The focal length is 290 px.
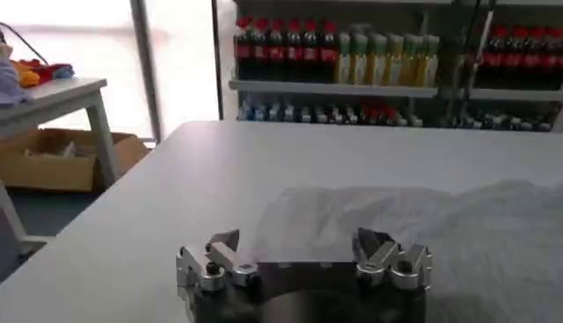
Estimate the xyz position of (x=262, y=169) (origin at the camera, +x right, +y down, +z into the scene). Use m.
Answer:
(-0.025, 0.006, 0.374)

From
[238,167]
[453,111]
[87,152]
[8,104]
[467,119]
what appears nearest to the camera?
[238,167]

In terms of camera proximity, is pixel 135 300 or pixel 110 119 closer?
pixel 135 300

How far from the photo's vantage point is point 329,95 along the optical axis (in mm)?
1488

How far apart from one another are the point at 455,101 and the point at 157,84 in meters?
1.72

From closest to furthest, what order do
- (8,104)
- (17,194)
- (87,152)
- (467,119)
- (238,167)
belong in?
(238,167) < (8,104) < (467,119) < (17,194) < (87,152)

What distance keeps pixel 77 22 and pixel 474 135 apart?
223.2 cm

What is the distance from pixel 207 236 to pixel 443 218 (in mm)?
228

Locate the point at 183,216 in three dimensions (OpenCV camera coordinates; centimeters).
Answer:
(-9.6, 5.0, 28.1)

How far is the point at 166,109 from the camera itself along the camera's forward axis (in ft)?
6.48

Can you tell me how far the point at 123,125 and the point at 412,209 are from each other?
220.2 centimetres

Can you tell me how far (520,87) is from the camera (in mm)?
1213

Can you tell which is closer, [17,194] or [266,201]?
[266,201]

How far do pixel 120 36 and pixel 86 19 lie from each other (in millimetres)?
221

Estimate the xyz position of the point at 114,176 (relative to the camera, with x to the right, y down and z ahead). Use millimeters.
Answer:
(-604, 42, 1041)

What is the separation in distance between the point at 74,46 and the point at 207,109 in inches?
36.58

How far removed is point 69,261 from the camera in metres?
0.23

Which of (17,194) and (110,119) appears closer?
(17,194)

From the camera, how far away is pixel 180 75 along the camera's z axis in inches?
73.79

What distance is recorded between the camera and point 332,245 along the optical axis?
0.818 ft

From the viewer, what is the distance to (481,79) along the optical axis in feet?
4.07

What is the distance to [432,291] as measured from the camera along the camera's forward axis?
0.21 meters

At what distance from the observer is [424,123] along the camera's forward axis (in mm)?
1334
